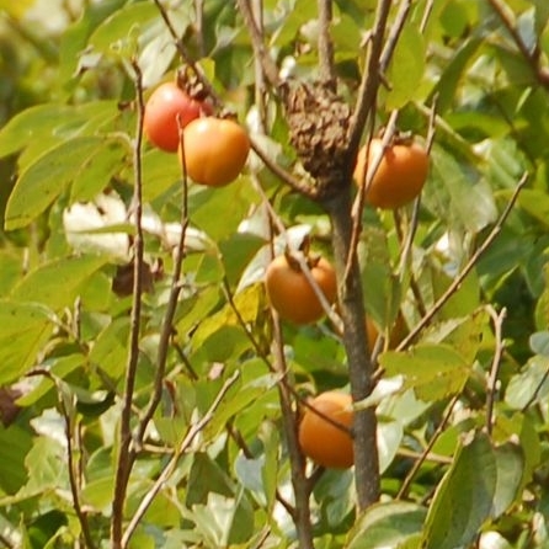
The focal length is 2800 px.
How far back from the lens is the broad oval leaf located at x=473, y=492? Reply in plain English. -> The distance from the camera to the broad oval leaf located at x=473, y=492 is 1.8 meters.
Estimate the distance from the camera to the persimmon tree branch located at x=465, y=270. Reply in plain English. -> The scene depth at the persimmon tree branch located at x=465, y=270 is 1.9 meters.
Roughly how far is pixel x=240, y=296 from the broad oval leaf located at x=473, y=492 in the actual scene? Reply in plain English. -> The 3D distance between pixel x=240, y=296 and the broad oval leaf located at x=473, y=492 comes to 0.3 meters.
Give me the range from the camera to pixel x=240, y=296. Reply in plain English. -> Relative to the camera, pixel x=240, y=296 sits at a depth of 2.1 meters.
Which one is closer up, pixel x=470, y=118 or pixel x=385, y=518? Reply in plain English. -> Checking pixel x=470, y=118 against pixel x=385, y=518, the one with less depth is pixel x=385, y=518.
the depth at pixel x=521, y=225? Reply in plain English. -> The distance from the camera to pixel x=521, y=225 is 2.3 meters.
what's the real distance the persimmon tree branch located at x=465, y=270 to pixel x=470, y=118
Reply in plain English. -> Measured in 3D, the distance from the persimmon tree branch located at x=465, y=270 to pixel x=470, y=118 is 0.5 meters.
